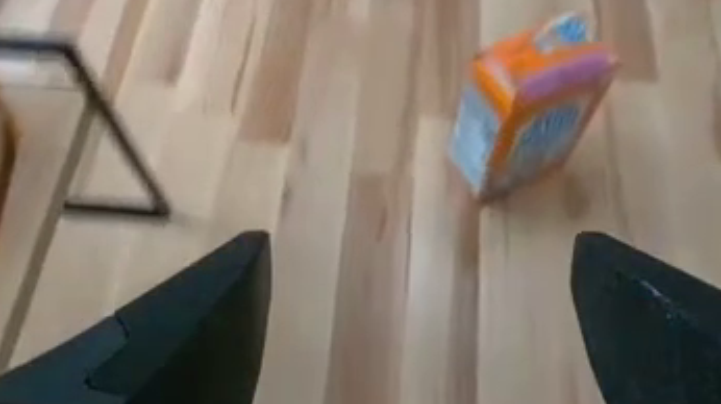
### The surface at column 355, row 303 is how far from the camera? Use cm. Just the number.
42.4

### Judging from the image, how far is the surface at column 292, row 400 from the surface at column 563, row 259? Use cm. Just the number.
18.9

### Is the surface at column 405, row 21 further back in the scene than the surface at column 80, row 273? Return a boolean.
true

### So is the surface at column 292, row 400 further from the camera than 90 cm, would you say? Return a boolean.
false

